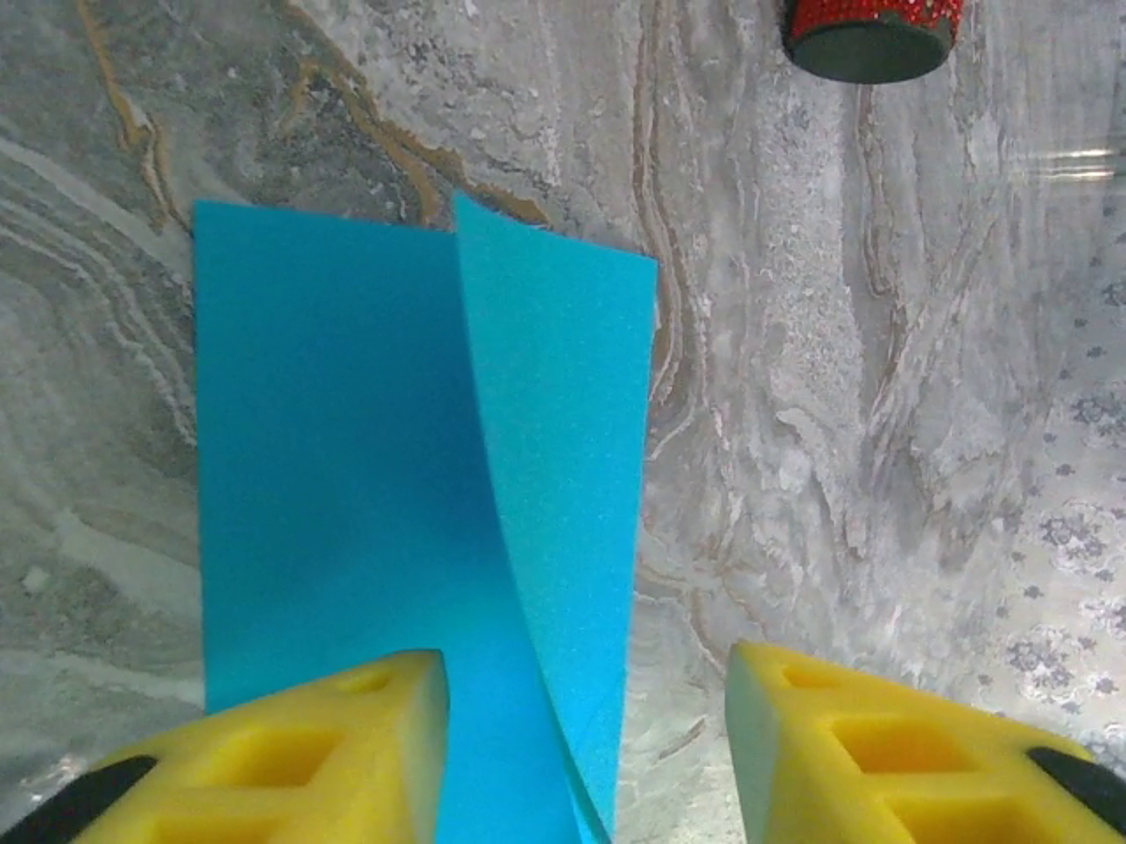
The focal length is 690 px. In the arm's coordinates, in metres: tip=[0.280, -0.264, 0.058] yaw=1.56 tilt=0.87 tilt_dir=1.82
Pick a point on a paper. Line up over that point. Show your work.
Paper: at (335, 528)
Spot straight below the gripper: (408, 590)
Offset right in the picture ≈ -0.012 m
Offset up in the picture ≈ 0.015 m
Picture right, in the arm's axes = (cos(yaw), sin(yaw)) = (cos(1.56), sin(1.56)) = (0.011, 1.000)
Picture up, in the arm's axes = (-sin(yaw), cos(yaw)) = (-1.000, 0.011)
Move = offset right × picture right + offset up × picture up = -0.012 × (0.011, 1.000) + 0.015 × (-1.000, 0.011) = (-0.015, -0.012) m
New position = tip + move = (0.280, -0.264) + (-0.015, -0.012) = (0.265, -0.276) m
Distance to move = √((-0.015)² + (-0.012)²) = 0.019 m
Already lined up (within 0.02 m)? 0.019 < 0.02, so yes
